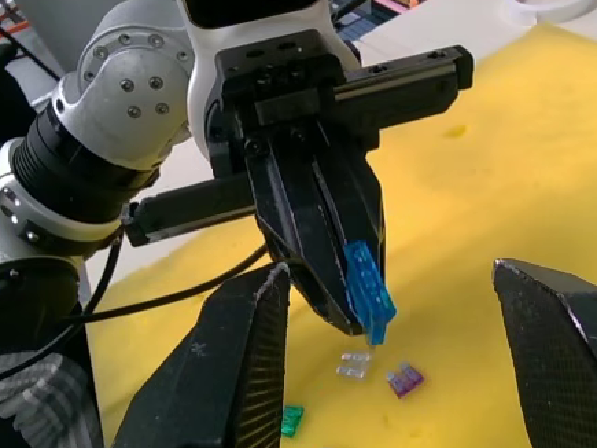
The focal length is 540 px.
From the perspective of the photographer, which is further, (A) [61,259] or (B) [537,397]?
(A) [61,259]

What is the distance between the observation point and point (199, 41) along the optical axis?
0.567 feet

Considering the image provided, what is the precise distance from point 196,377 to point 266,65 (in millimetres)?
114

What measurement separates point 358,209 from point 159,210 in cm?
7.3

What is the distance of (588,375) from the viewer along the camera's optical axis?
0.063 metres

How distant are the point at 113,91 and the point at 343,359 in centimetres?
20.5

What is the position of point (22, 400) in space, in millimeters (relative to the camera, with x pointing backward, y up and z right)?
(-700, -221, -345)

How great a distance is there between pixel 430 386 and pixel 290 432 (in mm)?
85

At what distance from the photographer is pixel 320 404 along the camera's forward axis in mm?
320

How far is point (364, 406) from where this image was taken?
0.310m

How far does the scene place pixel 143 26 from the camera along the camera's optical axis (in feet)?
0.748

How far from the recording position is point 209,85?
18.1 centimetres

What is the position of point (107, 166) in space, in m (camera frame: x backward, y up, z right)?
(-0.257, 0.026, -0.087)

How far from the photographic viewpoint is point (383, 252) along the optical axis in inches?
5.00

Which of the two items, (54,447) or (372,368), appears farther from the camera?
(54,447)

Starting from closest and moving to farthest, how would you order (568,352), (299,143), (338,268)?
1. (568,352)
2. (338,268)
3. (299,143)

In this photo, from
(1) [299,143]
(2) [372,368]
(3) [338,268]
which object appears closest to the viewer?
(3) [338,268]

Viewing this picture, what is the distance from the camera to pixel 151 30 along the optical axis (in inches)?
8.96

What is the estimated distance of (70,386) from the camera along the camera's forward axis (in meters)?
0.732

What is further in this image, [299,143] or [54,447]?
[54,447]

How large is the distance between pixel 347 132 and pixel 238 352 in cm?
10.3

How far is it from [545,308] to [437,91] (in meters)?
0.107

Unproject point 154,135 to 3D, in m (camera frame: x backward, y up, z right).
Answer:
(-0.250, 0.040, -0.065)
